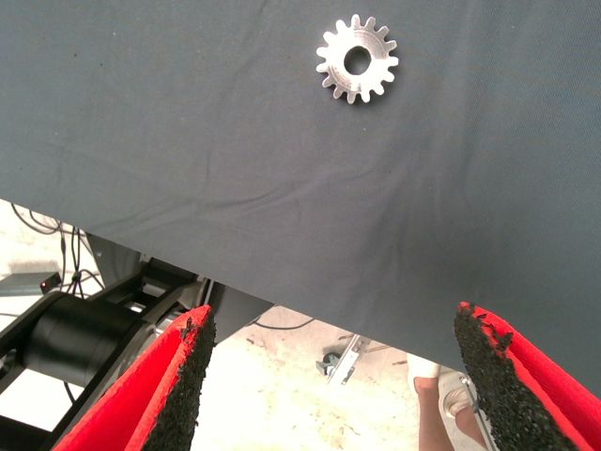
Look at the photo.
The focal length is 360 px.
measured depth of the spot at pixel (401, 227) - 287 mm
camera range to the spot at pixel (53, 38) - 255 mm
which farther the spot at pixel (509, 96) vs the spot at pixel (546, 290) - the spot at pixel (546, 290)
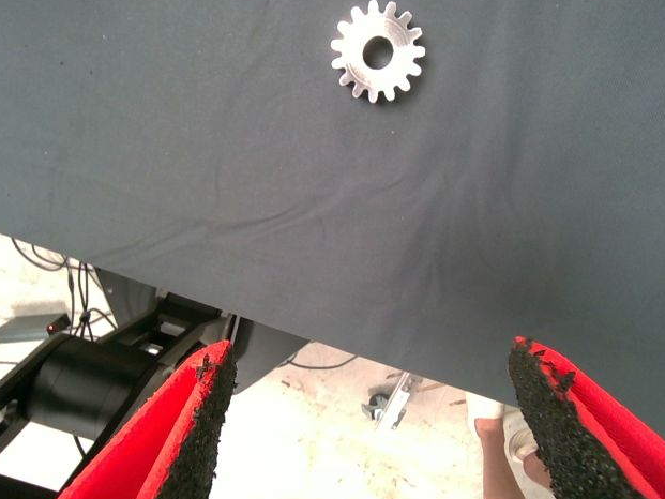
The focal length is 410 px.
measured depth of the spot at pixel (87, 417) - 539 mm
camera range to the spot at pixel (153, 182) - 286 mm
which farther the spot at pixel (623, 278) vs the spot at pixel (274, 420) - the spot at pixel (274, 420)
